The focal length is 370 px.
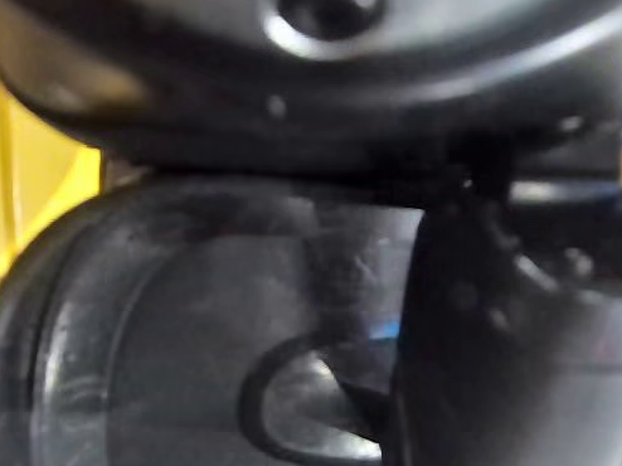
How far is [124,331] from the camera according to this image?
0.087m

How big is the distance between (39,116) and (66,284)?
29 millimetres

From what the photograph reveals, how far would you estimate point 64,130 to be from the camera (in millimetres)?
64

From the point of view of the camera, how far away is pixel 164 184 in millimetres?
67

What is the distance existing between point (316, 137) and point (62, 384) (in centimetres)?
7.4

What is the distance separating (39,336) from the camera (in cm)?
7.2

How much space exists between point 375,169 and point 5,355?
0.073 meters

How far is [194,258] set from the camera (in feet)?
0.273

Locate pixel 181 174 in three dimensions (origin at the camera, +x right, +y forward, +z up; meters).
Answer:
(-0.022, 0.068, 0.010)

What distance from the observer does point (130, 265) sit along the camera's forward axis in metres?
0.079

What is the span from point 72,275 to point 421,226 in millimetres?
64

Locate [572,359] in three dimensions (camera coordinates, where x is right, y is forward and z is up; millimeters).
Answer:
(28, 39, -14)

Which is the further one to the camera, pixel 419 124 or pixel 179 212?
pixel 179 212

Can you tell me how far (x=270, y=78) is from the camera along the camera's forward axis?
49 millimetres

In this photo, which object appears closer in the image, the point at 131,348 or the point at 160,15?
the point at 160,15

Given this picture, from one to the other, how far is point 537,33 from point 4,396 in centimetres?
9.9

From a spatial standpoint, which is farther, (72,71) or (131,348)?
(131,348)

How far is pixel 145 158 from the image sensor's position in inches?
2.58

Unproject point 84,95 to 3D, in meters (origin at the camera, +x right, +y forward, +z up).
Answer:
(-0.031, 0.055, 0.019)

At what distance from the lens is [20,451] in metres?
0.072

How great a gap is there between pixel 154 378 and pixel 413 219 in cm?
7.2
